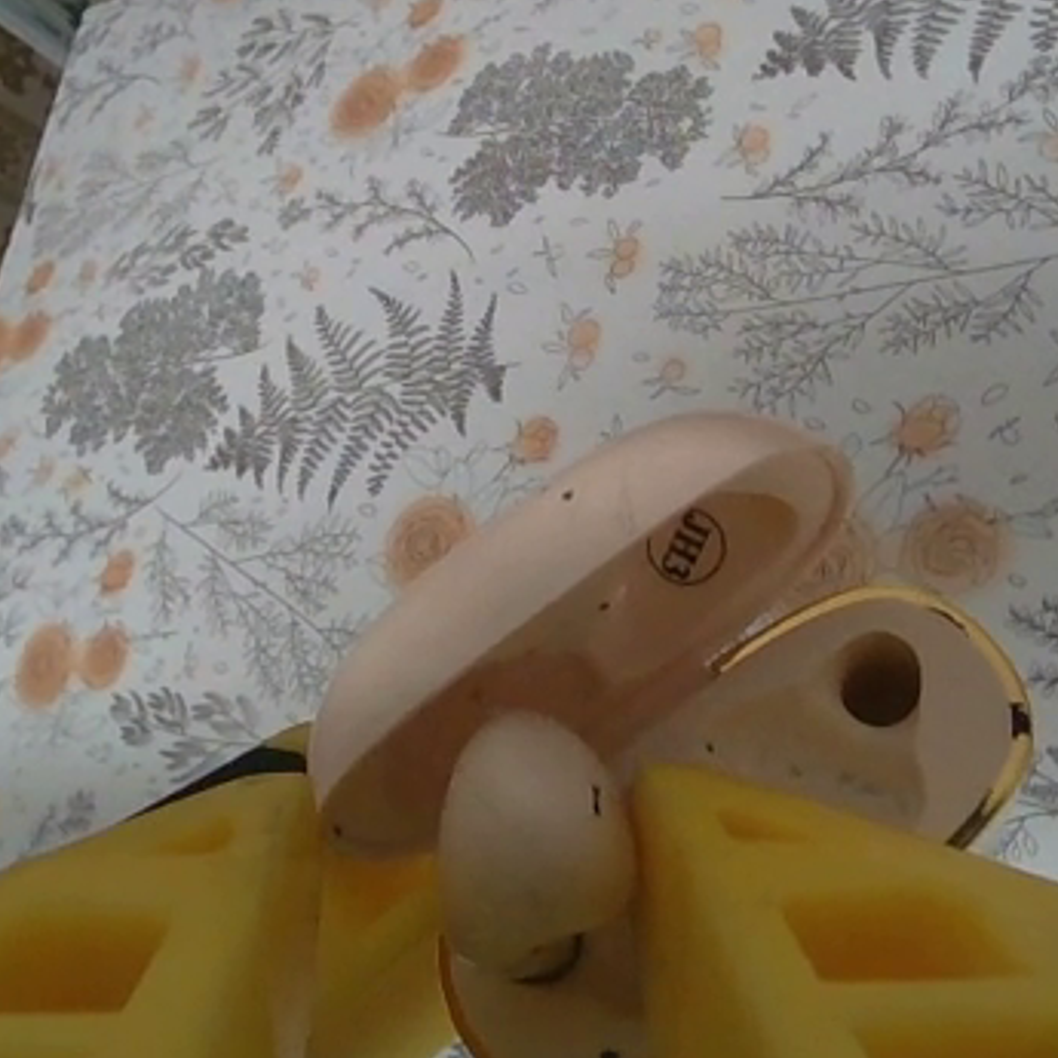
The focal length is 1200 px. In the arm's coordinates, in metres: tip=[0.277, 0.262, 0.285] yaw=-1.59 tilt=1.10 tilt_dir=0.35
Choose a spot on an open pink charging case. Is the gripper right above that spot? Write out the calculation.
Open pink charging case: at (835, 749)
Spot straight below the gripper: (474, 826)
Offset right in the picture ≈ 0.022 m
Offset up in the picture ≈ 0.005 m
Picture right, in the arm's axes = (cos(yaw), sin(yaw)) = (cos(-1.59), sin(-1.59)) = (-0.019, -1.000)
Picture up, in the arm's axes = (-sin(yaw), cos(yaw)) = (1.000, -0.019)
Move = offset right · picture right + offset up · picture up = 0.022 · (-0.019, -1.000) + 0.005 · (1.000, -0.019) = (0.005, -0.022) m
New position = tip + move = (0.277, 0.262) + (0.005, -0.022) = (0.282, 0.240) m
Distance to move = √(0.005² + (-0.022)²) = 0.023 m
Lined up (within 0.02 m)? 0.023 ≥ 0.02, so no
